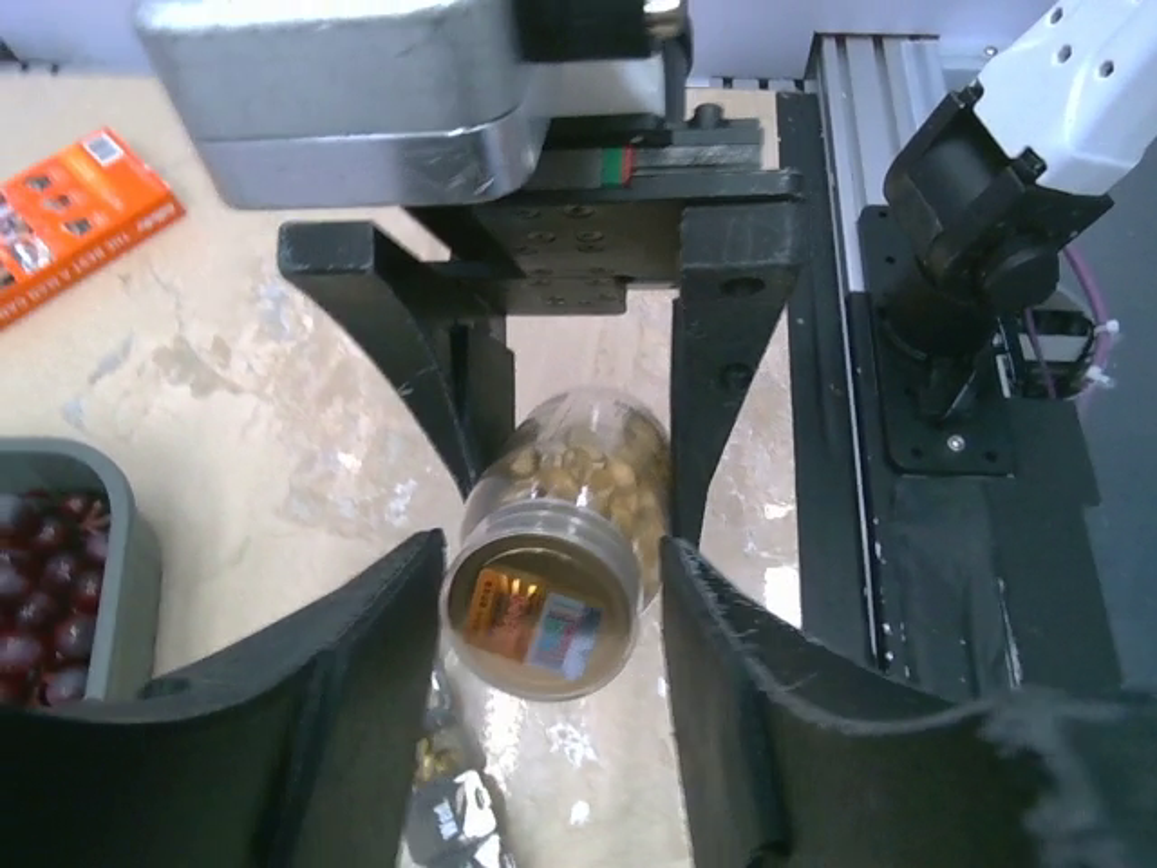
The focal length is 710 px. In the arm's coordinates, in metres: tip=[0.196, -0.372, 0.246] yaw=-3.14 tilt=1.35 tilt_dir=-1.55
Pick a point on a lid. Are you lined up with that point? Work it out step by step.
Lid: at (545, 606)
Spot straight below the gripper: (551, 556)
Gap right in the picture ≈ 0.000 m
Gap up in the picture ≈ -0.013 m
Picture right, in the arm's axes = (cos(yaw), sin(yaw)) = (cos(-3.14), sin(-3.14)) = (-1.000, -0.002)
Picture up, in the arm's axes = (-sin(yaw), cos(yaw)) = (0.002, -1.000)
Move = gap right × picture right + gap up × picture up = 0.000 × (-1.000, -0.002) + (-0.013) × (0.002, -1.000) = (0.000, 0.013) m
New position = tip + move = (0.196, -0.372) + (0.000, 0.013) = (0.196, -0.359) m
Length of the move = √(0.000² + 0.013²) = 0.013 m
Lined up (within 0.02 m)? 0.013 < 0.02, so yes
